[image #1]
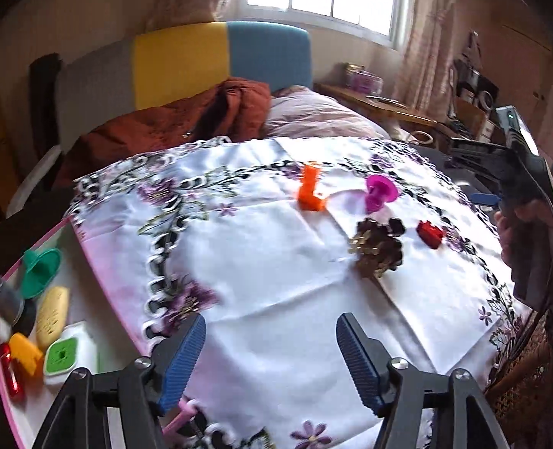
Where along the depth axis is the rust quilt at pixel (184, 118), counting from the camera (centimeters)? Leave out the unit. 60.7
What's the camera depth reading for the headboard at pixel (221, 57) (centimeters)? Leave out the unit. 74.2
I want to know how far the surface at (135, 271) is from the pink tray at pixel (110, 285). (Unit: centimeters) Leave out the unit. 3.2
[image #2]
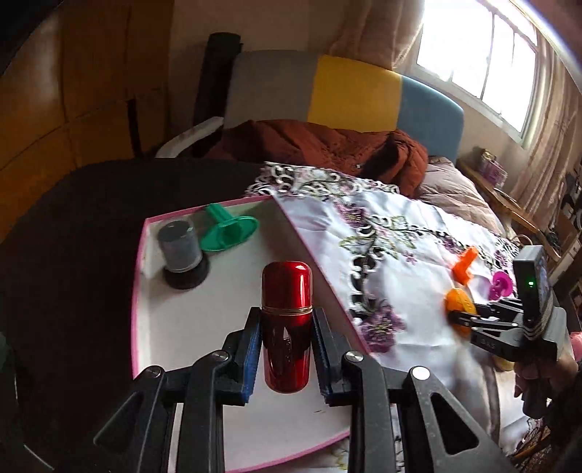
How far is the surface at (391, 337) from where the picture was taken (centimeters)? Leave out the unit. 20.8
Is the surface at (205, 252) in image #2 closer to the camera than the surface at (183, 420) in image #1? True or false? False.
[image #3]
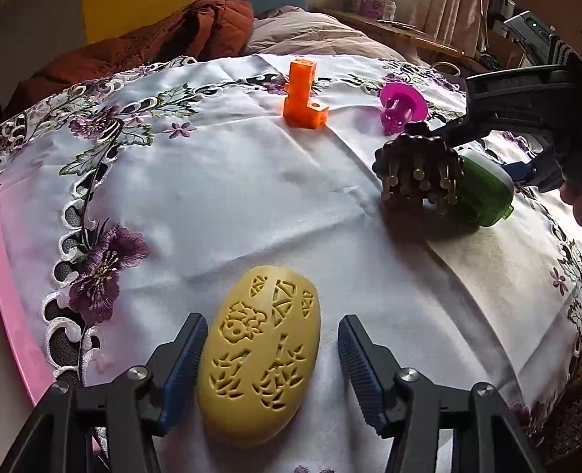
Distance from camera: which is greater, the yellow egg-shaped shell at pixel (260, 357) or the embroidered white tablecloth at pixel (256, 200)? embroidered white tablecloth
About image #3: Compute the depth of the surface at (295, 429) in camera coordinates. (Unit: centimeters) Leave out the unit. 9.4
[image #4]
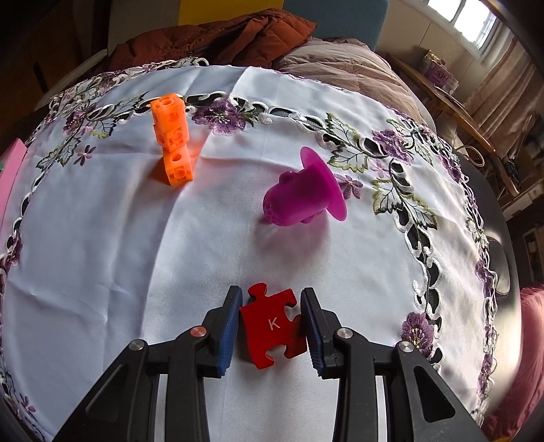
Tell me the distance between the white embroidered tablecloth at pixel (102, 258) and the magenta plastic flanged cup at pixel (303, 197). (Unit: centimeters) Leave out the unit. 14.4
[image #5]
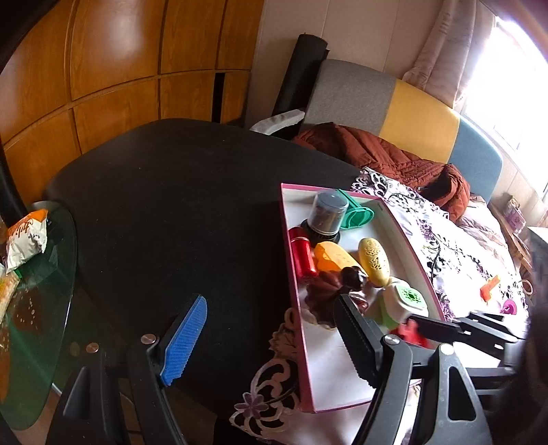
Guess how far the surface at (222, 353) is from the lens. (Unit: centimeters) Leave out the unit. 17.0
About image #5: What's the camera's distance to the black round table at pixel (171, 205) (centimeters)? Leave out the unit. 29.4
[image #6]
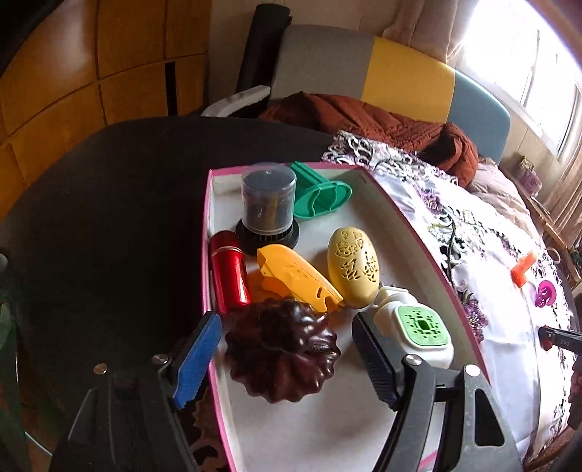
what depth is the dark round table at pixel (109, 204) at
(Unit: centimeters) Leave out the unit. 22.3
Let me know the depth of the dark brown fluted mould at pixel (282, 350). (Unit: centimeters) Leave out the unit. 10.2
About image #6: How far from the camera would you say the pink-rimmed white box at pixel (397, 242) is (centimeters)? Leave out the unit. 21.3
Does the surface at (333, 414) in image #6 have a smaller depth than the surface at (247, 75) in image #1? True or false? True.
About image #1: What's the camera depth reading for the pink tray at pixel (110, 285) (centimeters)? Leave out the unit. 19.7
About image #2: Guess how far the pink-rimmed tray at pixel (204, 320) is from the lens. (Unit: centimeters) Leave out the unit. 20.3
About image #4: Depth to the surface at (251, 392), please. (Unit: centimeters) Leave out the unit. 9.8
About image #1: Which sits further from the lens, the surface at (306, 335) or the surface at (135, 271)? surface at (135, 271)
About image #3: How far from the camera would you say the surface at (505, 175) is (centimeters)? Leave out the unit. 16.4
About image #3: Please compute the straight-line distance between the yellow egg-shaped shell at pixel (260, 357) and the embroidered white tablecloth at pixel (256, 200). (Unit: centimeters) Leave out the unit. 10.8
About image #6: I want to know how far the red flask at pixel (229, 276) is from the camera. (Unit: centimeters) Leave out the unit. 14.9
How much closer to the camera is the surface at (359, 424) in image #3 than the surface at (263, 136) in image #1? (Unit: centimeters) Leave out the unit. 55.5
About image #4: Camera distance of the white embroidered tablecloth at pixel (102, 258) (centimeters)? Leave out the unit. 11.2
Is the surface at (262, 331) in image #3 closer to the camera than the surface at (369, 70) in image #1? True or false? True.
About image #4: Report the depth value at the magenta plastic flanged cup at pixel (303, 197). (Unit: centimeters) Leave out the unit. 12.5
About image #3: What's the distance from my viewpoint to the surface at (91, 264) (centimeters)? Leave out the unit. 13.1
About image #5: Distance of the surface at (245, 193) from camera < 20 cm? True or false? False.
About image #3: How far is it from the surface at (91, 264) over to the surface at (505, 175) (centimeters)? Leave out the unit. 28.9
